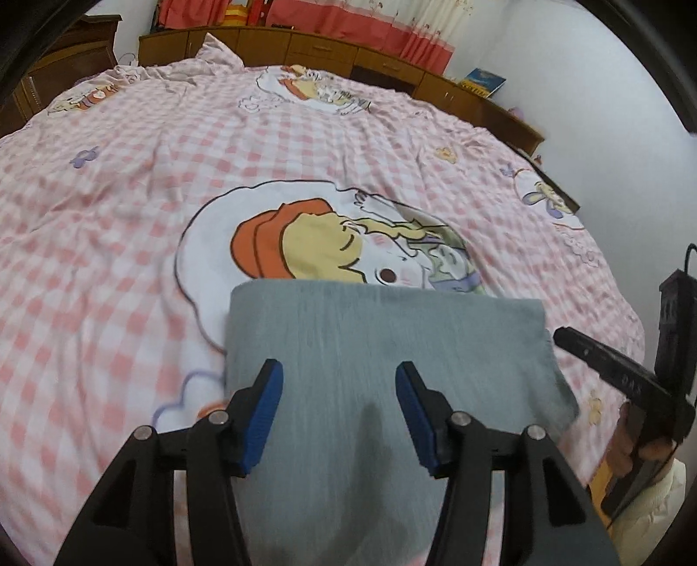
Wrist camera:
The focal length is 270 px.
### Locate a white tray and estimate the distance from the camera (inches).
This photo doesn't show any white tray.

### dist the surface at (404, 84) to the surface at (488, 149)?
Around 67.6 inches, point to point.

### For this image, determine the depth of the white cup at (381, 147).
No white cup in view, so I can't say.

